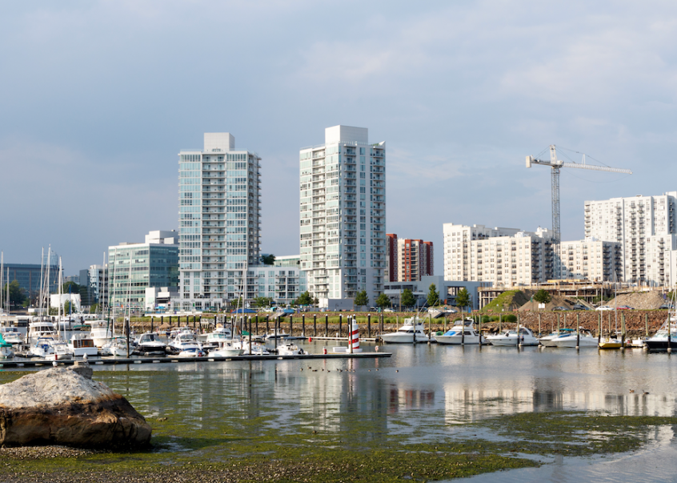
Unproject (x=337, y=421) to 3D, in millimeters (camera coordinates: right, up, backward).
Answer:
(-53, -8168, -33296)

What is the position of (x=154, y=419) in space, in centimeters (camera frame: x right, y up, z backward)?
(-820, -794, -3301)

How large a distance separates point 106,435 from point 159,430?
19.9 ft

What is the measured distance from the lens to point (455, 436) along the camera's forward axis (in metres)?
28.5

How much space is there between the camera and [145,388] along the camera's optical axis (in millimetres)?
49640

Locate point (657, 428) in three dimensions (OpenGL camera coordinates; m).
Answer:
(13.62, -7.96, -31.00)

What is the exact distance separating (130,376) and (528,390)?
3144 centimetres

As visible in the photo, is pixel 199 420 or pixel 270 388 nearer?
pixel 199 420

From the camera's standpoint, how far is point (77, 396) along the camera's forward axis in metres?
23.8

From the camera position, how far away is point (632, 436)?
28531mm

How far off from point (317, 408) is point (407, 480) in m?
18.1

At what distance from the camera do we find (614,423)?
32.3 metres

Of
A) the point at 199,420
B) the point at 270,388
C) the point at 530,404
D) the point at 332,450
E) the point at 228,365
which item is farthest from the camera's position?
the point at 228,365

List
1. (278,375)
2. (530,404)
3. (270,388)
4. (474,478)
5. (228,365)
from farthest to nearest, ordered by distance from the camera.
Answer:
1. (228,365)
2. (278,375)
3. (270,388)
4. (530,404)
5. (474,478)

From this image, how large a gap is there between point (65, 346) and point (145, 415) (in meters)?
49.8

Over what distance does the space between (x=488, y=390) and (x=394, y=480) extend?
98.5ft

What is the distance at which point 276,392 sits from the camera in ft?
155

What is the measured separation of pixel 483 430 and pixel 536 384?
82.0ft

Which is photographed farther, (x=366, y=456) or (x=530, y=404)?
(x=530, y=404)

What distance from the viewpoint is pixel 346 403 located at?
41.0 m

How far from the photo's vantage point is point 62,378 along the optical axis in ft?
80.7

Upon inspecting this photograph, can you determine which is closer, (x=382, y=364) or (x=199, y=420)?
(x=199, y=420)

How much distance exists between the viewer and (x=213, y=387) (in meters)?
50.6
